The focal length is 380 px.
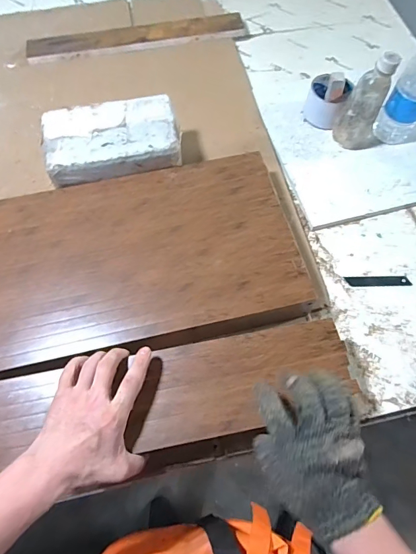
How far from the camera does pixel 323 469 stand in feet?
1.163

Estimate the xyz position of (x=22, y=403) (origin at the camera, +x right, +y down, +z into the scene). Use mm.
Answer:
(-213, 146, 442)

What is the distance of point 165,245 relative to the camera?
1.767 feet

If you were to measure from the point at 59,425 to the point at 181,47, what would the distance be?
745mm

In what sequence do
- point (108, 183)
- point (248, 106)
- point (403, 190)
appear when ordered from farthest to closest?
point (248, 106) → point (403, 190) → point (108, 183)

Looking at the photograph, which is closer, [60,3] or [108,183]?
[108,183]

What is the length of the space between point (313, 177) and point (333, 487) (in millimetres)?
485

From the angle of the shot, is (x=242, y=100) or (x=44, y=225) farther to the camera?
(x=242, y=100)

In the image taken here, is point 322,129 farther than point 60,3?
No

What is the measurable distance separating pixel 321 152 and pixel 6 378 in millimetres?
604

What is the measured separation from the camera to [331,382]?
395 millimetres

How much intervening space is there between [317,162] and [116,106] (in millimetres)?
351

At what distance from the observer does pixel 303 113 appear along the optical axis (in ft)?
2.376

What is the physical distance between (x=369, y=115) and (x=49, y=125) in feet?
1.652

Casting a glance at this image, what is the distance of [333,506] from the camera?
35.6cm

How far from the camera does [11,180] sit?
2.194 ft

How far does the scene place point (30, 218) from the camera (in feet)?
1.837

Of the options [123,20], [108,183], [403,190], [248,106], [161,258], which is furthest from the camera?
[123,20]

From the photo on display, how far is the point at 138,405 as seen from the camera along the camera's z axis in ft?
1.461

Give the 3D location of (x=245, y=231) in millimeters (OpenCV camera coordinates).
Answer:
(54, -65, 543)

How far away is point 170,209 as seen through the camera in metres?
0.566

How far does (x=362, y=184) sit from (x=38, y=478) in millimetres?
621

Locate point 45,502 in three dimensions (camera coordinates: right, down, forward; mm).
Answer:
(-151, 209, 355)
